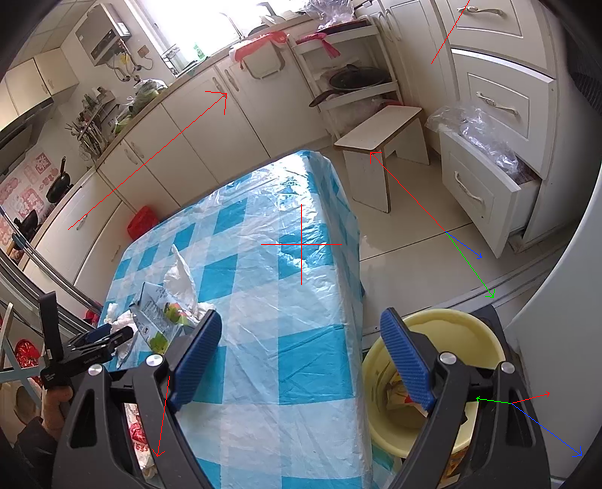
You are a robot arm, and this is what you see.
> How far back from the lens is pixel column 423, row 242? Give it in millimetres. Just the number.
645
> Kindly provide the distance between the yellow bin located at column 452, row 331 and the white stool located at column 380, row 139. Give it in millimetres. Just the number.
568
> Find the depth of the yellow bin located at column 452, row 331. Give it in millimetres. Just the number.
288
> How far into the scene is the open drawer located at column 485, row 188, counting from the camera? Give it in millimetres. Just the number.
387
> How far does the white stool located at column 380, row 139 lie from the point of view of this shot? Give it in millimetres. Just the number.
615
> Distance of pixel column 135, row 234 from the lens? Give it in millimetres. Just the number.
1279
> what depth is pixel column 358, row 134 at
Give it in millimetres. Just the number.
688
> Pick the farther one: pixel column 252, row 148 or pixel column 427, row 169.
pixel column 252, row 148
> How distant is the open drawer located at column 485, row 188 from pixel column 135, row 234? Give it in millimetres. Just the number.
1787
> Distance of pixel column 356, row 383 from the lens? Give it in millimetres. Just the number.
136
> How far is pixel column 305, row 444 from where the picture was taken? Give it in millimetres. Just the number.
113
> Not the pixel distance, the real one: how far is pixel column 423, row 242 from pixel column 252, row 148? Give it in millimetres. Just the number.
1023
